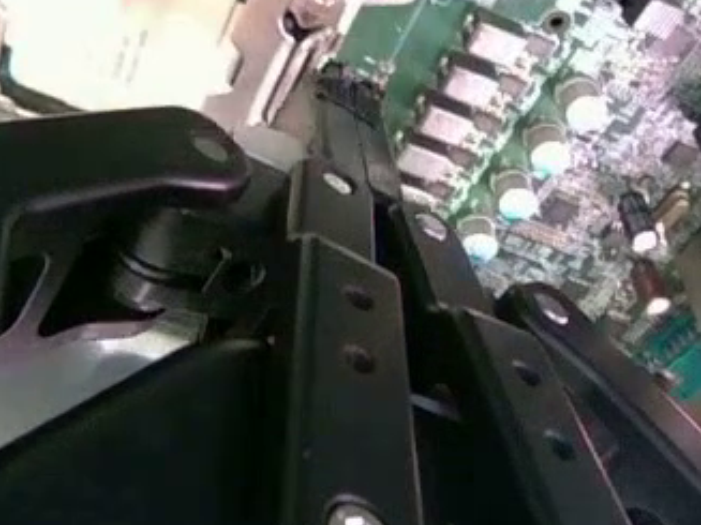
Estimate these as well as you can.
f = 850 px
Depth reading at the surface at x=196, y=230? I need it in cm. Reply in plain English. Roughly 10.7 cm from the viewpoint.
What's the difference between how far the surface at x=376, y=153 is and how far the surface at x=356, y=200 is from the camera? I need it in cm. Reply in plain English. By about 2.3 cm.
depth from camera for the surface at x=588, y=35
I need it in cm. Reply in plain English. About 16.8 cm.
